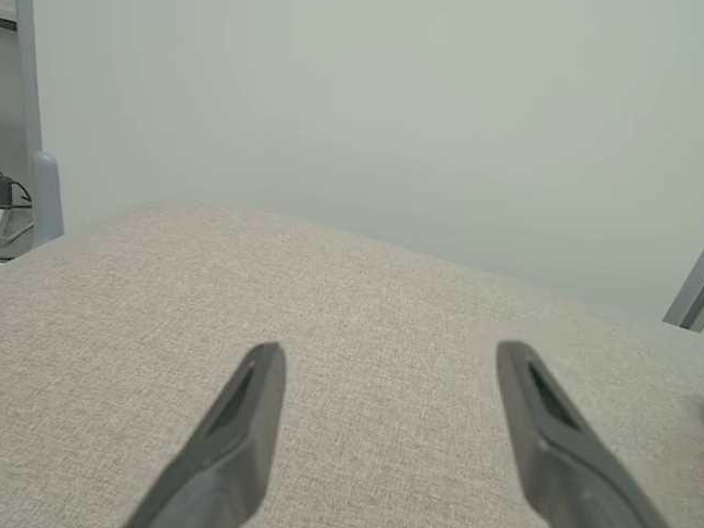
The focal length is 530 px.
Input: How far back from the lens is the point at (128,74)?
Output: ~78.3 centimeters
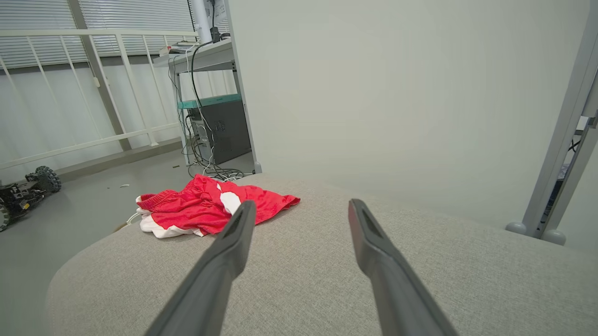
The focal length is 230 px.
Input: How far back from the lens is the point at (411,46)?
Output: ~53.5 centimeters
